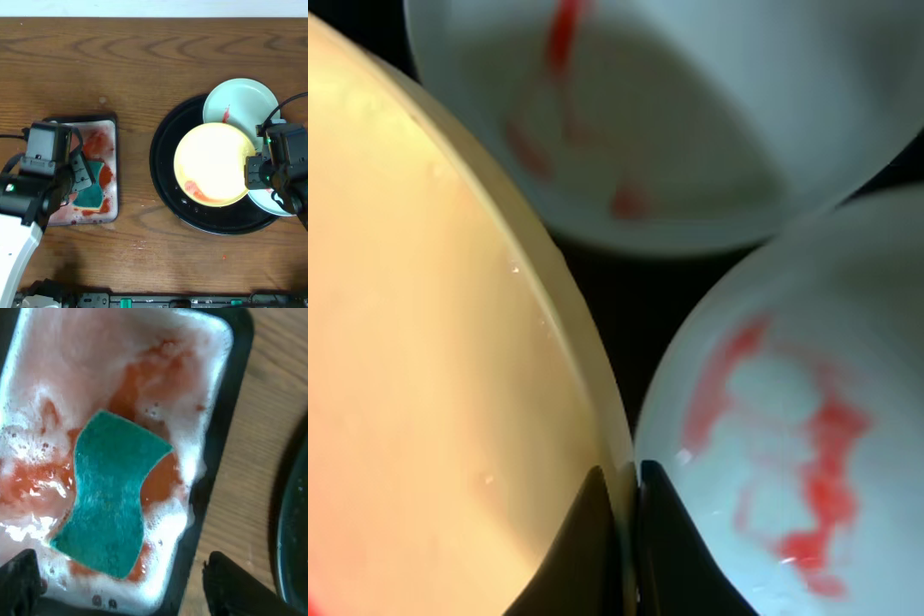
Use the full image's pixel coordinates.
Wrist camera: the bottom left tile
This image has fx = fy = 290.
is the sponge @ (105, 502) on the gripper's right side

no

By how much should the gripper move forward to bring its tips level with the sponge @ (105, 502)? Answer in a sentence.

The fingertips would draw even with the sponge @ (105, 502) after a forward move of 11.2 centimetres.

